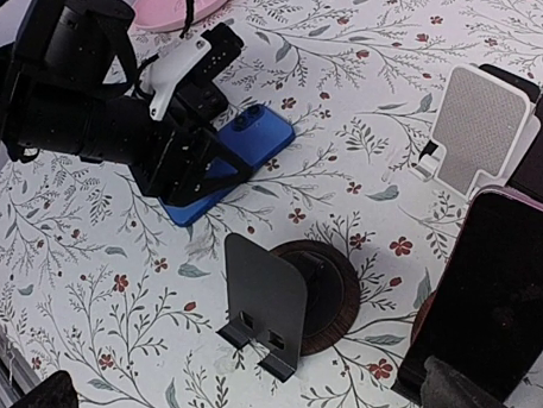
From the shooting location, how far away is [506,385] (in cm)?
19.0

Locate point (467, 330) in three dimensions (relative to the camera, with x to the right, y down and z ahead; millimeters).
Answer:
(109, 70, 200)

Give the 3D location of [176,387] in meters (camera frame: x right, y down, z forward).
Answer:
(-0.074, 0.148, 0.296)

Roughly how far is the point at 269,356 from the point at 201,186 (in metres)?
0.15

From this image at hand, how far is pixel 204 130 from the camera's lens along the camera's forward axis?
306mm

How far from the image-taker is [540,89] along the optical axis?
32.4cm

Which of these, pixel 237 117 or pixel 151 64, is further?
pixel 237 117

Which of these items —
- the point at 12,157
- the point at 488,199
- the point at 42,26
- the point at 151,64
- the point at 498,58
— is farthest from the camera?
the point at 498,58

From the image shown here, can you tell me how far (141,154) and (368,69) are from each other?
0.26 metres

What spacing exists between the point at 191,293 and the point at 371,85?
0.27 m

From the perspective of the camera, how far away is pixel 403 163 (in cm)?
34.2

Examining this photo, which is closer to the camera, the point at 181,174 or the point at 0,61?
the point at 0,61

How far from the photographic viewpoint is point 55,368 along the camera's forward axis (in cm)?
33.3

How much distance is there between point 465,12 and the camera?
417 mm

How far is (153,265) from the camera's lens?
36.3 centimetres

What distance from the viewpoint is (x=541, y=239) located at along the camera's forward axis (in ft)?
0.53

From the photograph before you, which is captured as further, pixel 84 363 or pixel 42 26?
pixel 84 363

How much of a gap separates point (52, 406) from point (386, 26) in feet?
1.59

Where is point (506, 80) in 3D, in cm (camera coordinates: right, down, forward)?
(23.2, -11.7, 33.8)

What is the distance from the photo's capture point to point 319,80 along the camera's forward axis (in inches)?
16.67

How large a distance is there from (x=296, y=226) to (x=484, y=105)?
18.0cm

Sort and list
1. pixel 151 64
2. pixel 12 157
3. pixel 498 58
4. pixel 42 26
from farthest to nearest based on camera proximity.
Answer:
pixel 498 58 → pixel 151 64 → pixel 12 157 → pixel 42 26

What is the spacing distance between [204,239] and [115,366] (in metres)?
0.14
